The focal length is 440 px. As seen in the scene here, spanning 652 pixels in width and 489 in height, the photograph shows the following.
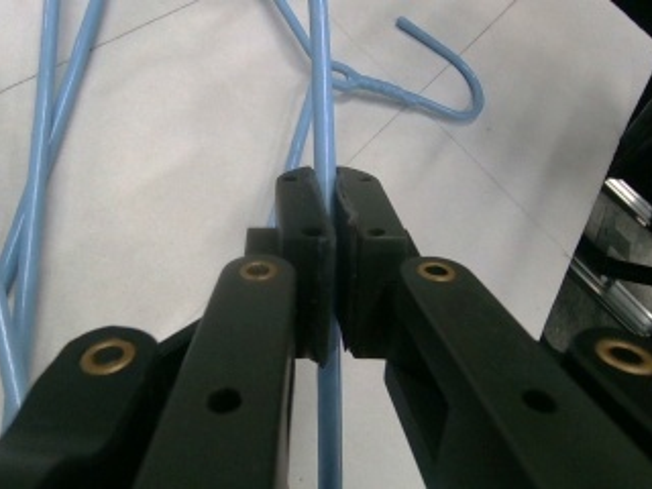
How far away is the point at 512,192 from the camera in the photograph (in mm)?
219

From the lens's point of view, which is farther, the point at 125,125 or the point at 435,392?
the point at 125,125

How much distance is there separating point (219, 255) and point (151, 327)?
31 millimetres

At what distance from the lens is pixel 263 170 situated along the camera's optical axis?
16.0 centimetres

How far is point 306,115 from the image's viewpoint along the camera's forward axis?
177 millimetres

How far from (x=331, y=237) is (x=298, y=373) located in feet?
0.21

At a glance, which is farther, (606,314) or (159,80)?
(606,314)

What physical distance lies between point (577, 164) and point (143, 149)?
23.0 centimetres

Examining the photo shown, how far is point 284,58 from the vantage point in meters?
0.19

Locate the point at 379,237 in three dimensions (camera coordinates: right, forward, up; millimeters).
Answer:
(10, 86, 1)

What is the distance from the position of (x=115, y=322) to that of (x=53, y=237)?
0.099 feet

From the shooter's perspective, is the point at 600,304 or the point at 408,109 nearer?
the point at 408,109

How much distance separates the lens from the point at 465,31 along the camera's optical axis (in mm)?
259

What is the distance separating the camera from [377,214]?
0.10 meters

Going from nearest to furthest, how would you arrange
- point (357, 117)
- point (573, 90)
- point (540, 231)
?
1. point (357, 117)
2. point (540, 231)
3. point (573, 90)

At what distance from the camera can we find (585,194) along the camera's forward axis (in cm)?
24.6

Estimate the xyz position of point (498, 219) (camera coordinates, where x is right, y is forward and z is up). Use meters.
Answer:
(0.078, 0.207, 0.012)

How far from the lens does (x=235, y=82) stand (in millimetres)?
169

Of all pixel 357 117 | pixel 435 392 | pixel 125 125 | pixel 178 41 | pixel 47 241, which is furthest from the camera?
pixel 357 117

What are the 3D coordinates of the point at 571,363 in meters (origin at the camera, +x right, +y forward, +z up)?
(0.035, 0.066, -0.017)

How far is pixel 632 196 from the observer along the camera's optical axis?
52.32 inches

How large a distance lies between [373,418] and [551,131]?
0.650 ft

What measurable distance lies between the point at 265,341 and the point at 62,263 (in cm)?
8.6
